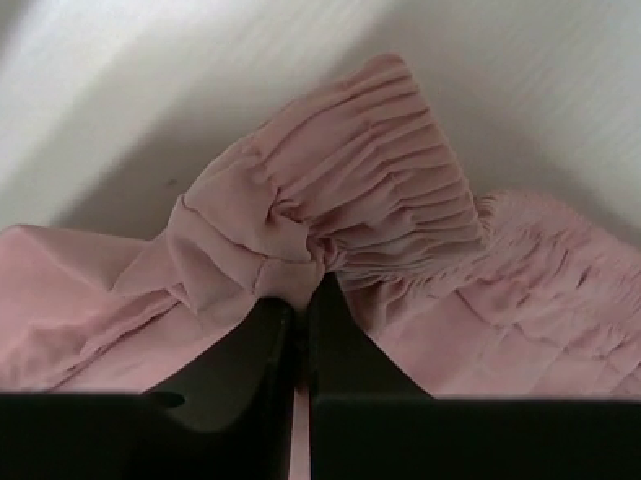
Can you tell how far the gathered waistband at (334, 200) is from the camera in centimeters? Format: JSON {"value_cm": 14.3}
Please verify whether the lens is less than 7 centimetres from point (401, 166). Format: JSON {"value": false}
Determine whether point (571, 33) or point (308, 298) is closer to the camera. Format: JSON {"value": "point (308, 298)"}
Distance from point (571, 33) to the gathered waistband at (334, 200) in centimeters? Format: JSON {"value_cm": 11.6}
How far is point (23, 54) from me, looking through this camera in centimeters? Format: JSON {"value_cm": 20.7}
In terms of distance to the camera, which is greater: point (449, 111) or point (420, 254)? Format: JSON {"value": "point (449, 111)"}
Along the viewing direction, how far away is point (83, 378) in centimeters? Format: JSON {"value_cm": 20.2}
Quick check: how far is point (308, 298) from point (23, 54) in centimeters? Format: JSON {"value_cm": 14.5}
